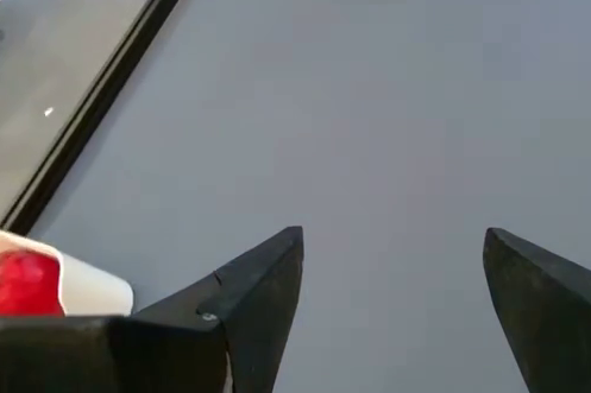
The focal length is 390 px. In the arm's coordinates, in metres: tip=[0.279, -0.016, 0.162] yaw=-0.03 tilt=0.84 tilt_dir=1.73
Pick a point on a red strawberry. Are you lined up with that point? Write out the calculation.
Red strawberry: at (14, 277)
Spot straight below the gripper: (420, 327)
Error right in the picture ≈ -0.273 m
Error up in the picture ≈ 0.030 m
Picture right, in the arm's axes = (cos(yaw), sin(yaw)) = (cos(-0.03), sin(-0.03)) = (1.000, -0.030)
Picture up, in the arm's axes = (-sin(yaw), cos(yaw)) = (0.030, 1.000)
Move = error right · picture right + error up · picture up = -0.273 · (1.000, -0.030) + 0.030 · (0.030, 1.000) = (-0.272, 0.038) m
Target = tip + move = (0.279, -0.016) + (-0.272, 0.038) = (0.007, 0.022) m
Distance to move = √((-0.272)² + 0.038²) = 0.275 m
Lined up (within 0.02 m)? 0.275 ≥ 0.02, so no
